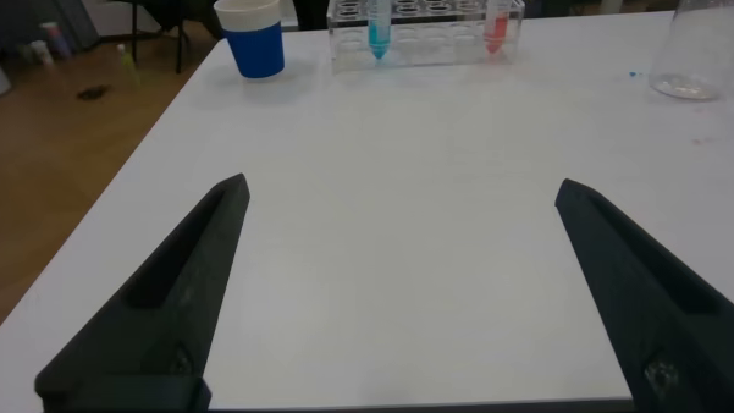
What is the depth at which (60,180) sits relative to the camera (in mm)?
1577

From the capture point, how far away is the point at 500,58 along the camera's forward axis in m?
0.51

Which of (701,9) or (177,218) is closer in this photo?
(177,218)

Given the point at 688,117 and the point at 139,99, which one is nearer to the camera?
the point at 688,117

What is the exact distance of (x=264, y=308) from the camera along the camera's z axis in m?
0.26

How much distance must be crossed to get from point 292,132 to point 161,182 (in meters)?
0.14

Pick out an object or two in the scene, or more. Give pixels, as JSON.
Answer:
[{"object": "beaker", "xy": [717, 42]}]

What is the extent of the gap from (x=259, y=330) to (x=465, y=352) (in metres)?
0.13

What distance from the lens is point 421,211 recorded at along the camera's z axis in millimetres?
319

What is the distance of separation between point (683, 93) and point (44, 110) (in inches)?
102.60

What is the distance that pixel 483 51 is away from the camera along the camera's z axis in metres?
0.51

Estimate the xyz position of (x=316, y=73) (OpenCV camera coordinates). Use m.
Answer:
(-0.065, -0.173, 0.514)

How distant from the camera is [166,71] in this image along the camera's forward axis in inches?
90.34

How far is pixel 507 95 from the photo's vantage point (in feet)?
1.47

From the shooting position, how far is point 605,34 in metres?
0.56

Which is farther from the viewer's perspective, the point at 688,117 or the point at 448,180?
the point at 688,117

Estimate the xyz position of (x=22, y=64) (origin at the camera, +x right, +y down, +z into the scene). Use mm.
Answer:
(-2224, -919, 2524)

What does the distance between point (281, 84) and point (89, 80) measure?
2414 mm
